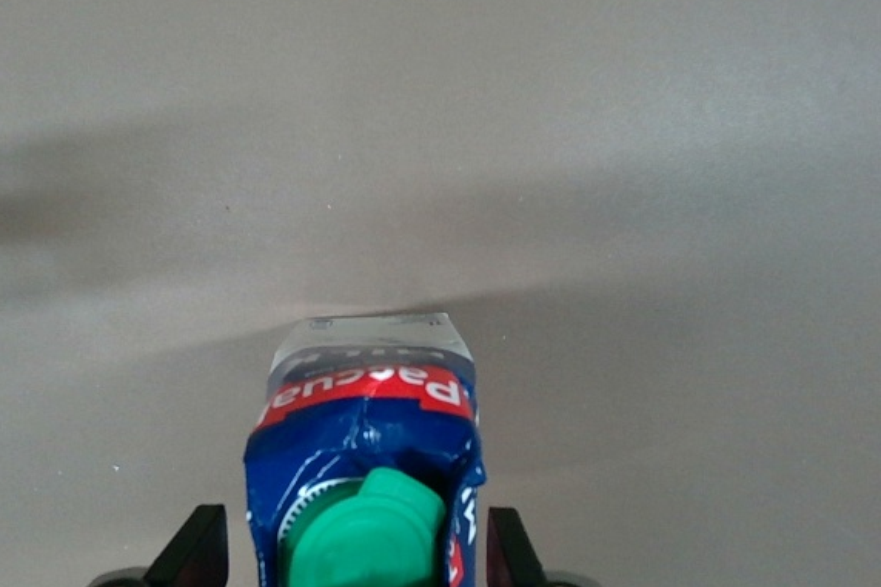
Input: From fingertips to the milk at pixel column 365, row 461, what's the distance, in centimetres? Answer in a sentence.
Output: The gap between the jaw tips and the milk at pixel column 365, row 461 is about 5.5 cm.
